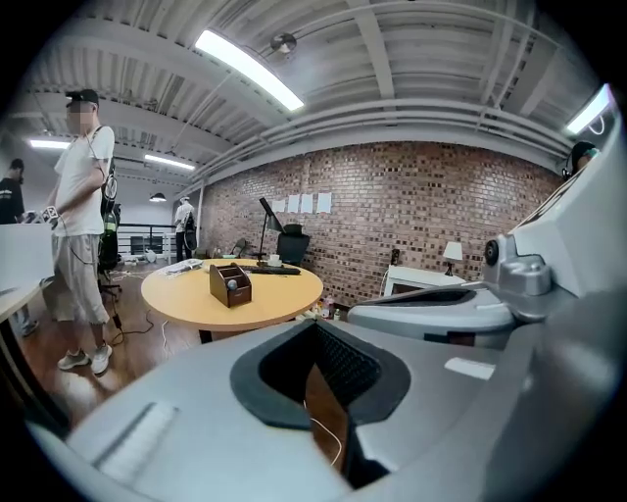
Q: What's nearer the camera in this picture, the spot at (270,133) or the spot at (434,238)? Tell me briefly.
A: Closer: the spot at (434,238)
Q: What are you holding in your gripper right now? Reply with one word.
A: Nothing
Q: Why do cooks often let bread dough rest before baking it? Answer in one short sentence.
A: Resting gives the yeast time to make gas, so the dough rises and the bread turns out lighter.
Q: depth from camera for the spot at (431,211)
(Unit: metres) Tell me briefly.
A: The depth is 1.48 meters.
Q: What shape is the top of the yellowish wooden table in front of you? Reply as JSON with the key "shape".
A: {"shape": "round"}
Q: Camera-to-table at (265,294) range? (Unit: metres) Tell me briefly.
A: I'd estimate 0.61 meters.
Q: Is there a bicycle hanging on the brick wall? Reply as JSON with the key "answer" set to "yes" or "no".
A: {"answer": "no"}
